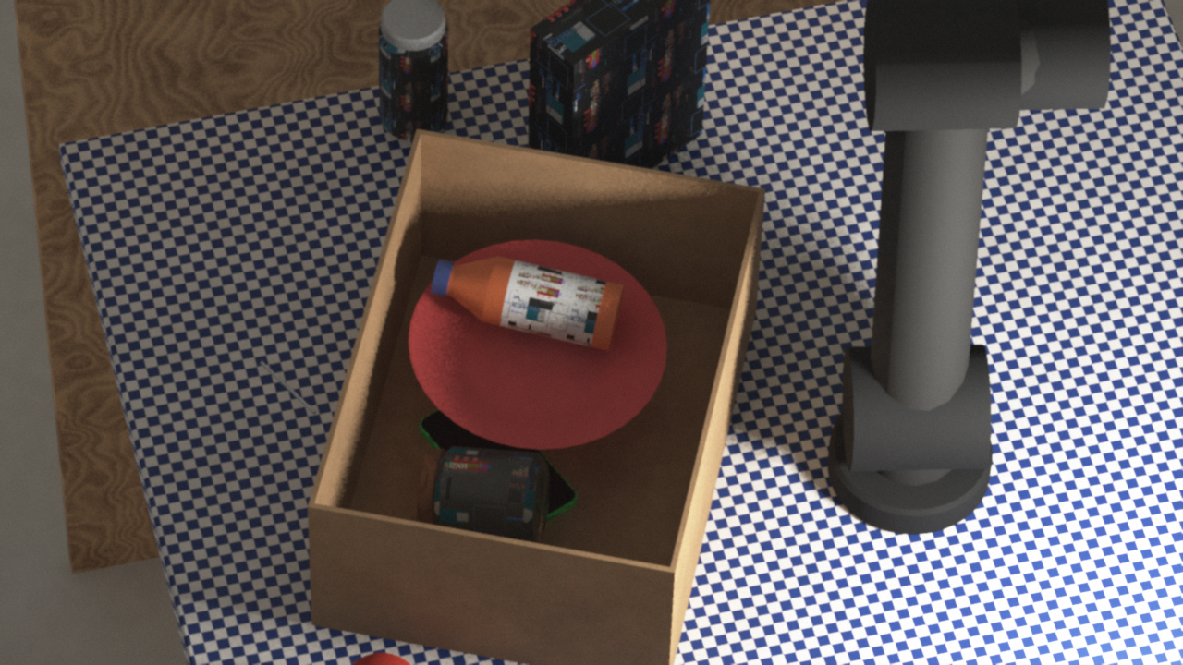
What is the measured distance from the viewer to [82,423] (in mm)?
5312

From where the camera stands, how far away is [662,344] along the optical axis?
4521mm

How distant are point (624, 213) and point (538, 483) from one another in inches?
10.67

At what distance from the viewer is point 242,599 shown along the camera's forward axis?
4.462 meters

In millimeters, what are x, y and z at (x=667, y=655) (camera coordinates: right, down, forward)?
(62, 263, 4377)

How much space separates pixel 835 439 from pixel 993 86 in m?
0.458

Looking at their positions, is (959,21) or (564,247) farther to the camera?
(564,247)

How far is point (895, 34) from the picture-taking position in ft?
13.722

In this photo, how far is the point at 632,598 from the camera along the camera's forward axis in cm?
432.2

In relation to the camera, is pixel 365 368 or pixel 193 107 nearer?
pixel 365 368

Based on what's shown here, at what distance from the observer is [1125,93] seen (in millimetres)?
4811

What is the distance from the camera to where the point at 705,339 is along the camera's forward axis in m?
4.631

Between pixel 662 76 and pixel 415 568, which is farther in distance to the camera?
pixel 662 76

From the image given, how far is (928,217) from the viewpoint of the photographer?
14.070 ft

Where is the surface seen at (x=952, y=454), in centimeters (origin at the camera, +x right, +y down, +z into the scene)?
(29.8, 10.1, 445.1)

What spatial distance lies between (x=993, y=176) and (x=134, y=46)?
2.590 ft

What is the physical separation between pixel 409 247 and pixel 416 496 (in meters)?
0.224
